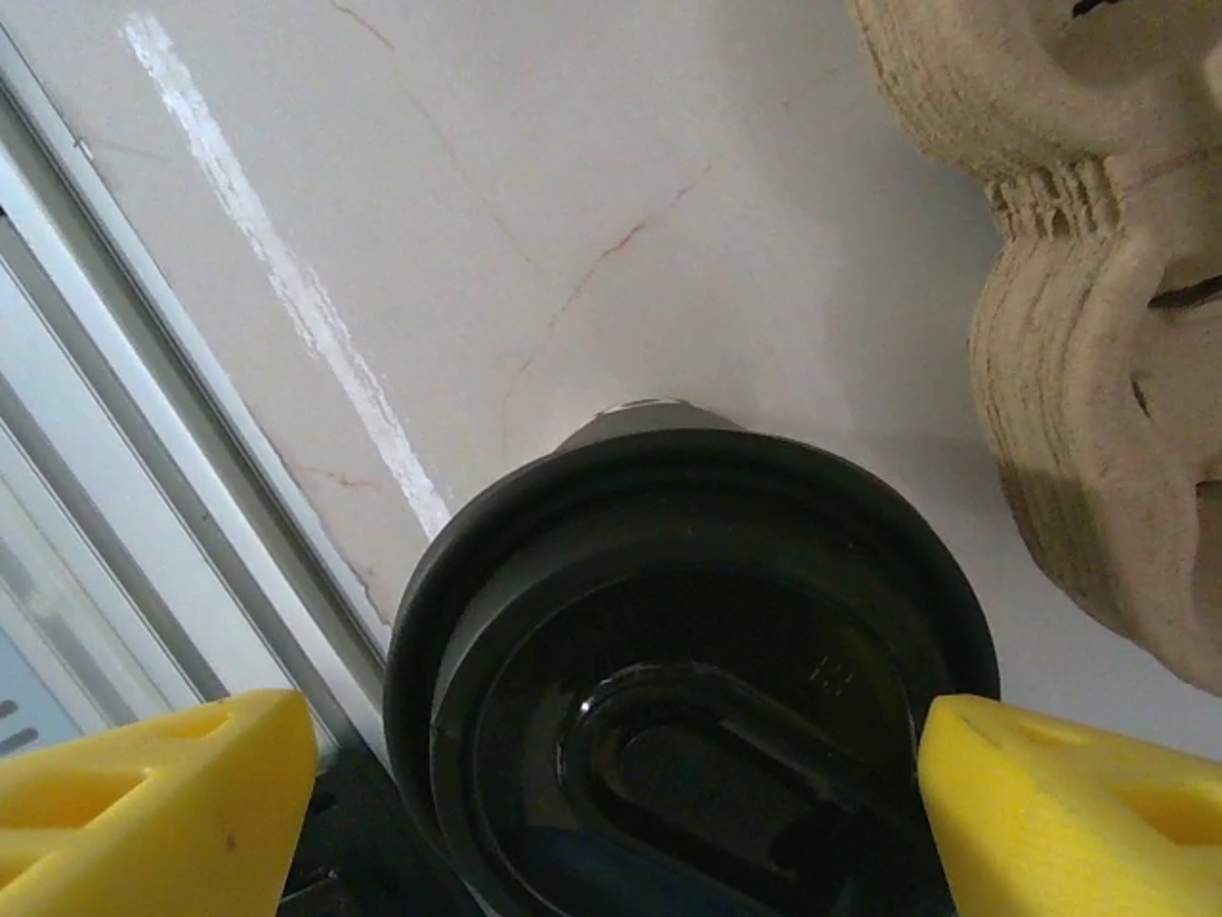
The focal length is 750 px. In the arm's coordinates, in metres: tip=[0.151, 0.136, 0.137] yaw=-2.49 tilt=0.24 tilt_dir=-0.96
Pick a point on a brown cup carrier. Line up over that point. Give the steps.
Brown cup carrier: pixel (1108, 325)
Where the gripper would land: (617, 720)
Error right in the picture ~ 0.081 m
Error up in the picture ~ 0.047 m
Picture right, in the arm's axes = (cos(yaw), sin(yaw)) = (cos(-2.49), sin(-2.49)) = (-0.795, -0.606)
Picture up, in the arm's axes = (-sin(yaw), cos(yaw)) = (0.606, -0.795)
Move = error right * picture right + error up * picture up = 0.081 * (-0.795, -0.606) + 0.047 * (0.606, -0.795) = (-0.036, -0.086) m
New position = tip + move = (0.151, 0.136) + (-0.036, -0.086) = (0.115, 0.050) m
Distance to move = sqrt((-0.036)**2 + (-0.086)**2) = 0.093 m
Lined up before moving (within 0.02 m)? 0.093 >= 0.02, so no
